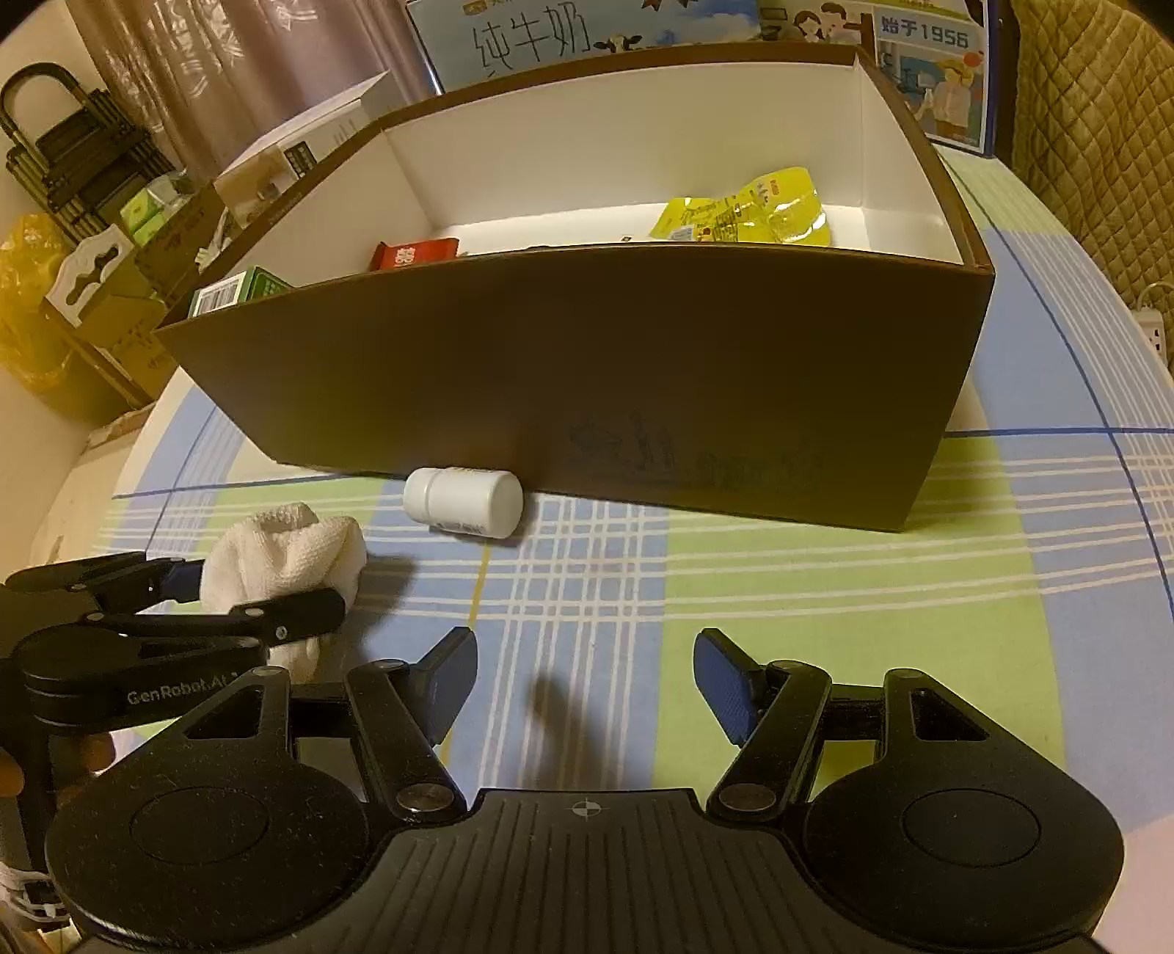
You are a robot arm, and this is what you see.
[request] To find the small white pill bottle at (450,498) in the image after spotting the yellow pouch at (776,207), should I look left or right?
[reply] Left.
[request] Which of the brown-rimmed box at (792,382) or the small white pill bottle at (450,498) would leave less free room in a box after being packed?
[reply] The brown-rimmed box.
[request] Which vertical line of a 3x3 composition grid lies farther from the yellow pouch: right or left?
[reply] Left.
